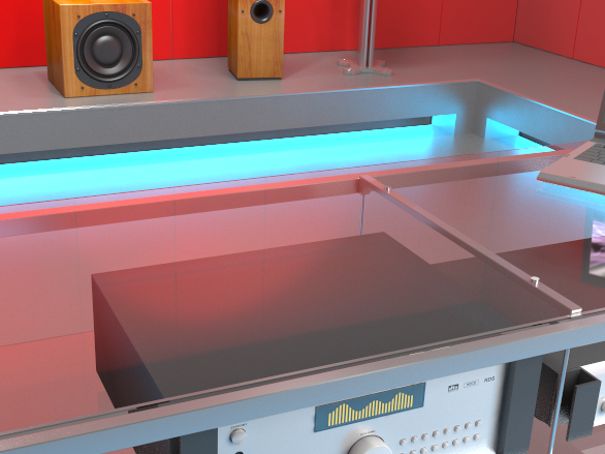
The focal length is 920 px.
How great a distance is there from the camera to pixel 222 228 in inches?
47.1

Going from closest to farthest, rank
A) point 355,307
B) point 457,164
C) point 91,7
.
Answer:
point 355,307 < point 457,164 < point 91,7

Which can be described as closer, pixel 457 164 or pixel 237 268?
pixel 237 268

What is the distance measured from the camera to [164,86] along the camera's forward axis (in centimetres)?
385

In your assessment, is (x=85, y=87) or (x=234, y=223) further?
(x=85, y=87)

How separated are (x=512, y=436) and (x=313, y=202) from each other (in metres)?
0.43

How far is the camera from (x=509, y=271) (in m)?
1.10

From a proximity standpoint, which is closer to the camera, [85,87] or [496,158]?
[496,158]

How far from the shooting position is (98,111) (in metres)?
3.49

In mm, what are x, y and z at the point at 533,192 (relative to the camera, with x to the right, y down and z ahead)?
(347, -51, 1378)

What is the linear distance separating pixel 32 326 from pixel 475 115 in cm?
354

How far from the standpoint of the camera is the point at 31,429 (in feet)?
2.50

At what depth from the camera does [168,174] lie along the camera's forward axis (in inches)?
140

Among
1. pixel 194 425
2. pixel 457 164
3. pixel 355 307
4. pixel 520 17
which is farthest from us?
pixel 520 17

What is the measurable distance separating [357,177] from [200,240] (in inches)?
13.7

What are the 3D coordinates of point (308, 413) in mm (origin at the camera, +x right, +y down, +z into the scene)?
(6, 191, 940)

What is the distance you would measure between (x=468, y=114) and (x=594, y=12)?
946 millimetres

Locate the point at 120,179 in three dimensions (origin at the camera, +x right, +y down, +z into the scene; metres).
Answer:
(-0.69, -0.18, 3.48)

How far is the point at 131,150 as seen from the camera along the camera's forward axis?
3810mm

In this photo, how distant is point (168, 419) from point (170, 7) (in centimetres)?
369

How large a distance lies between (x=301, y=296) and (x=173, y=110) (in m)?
2.70

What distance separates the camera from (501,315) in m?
0.99

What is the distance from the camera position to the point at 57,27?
3.55 meters
